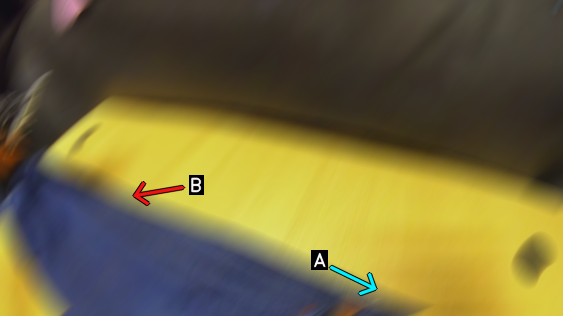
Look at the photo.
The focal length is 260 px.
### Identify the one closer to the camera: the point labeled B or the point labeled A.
The point labeled A

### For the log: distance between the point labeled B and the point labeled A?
30.8 cm

